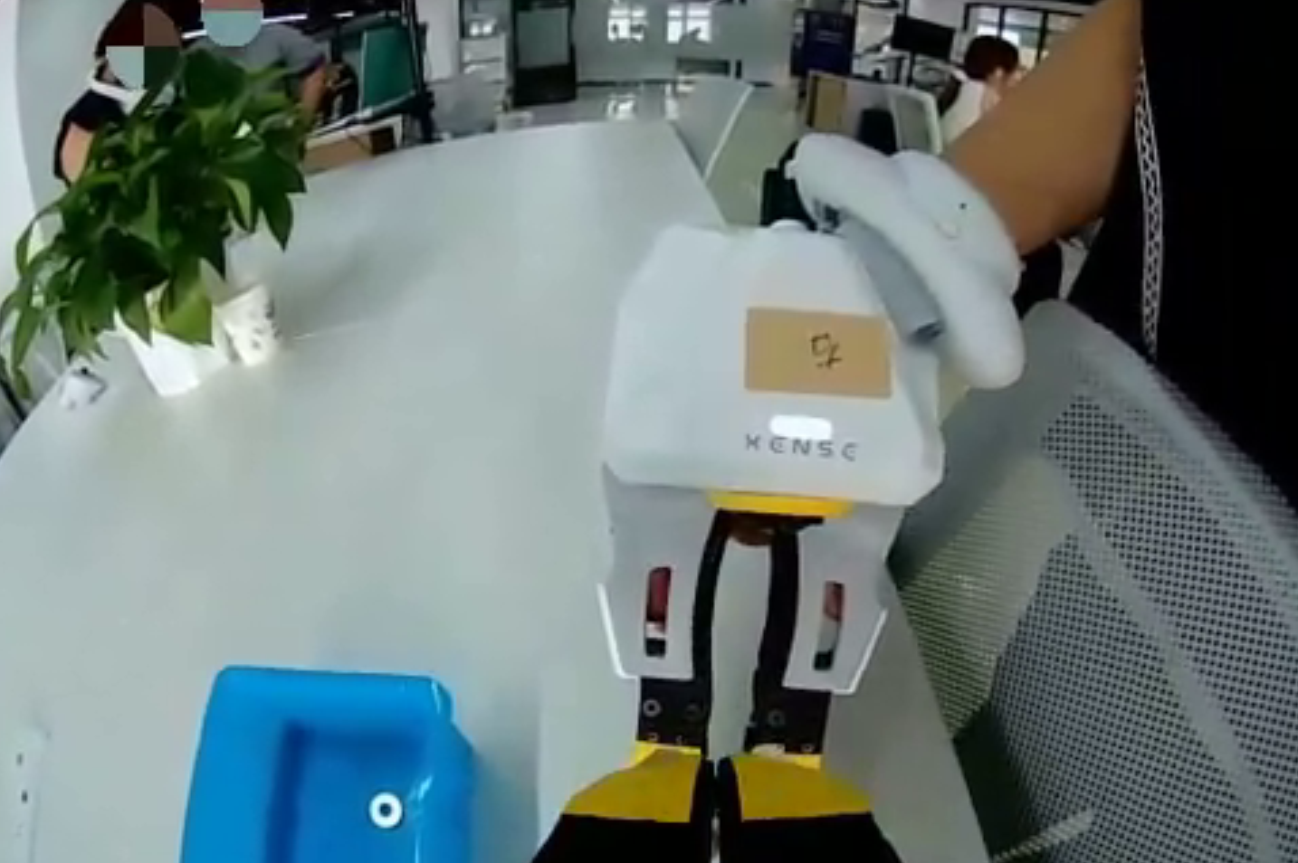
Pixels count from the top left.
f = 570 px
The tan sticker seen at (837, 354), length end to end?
I'd guess 2.5 cm.
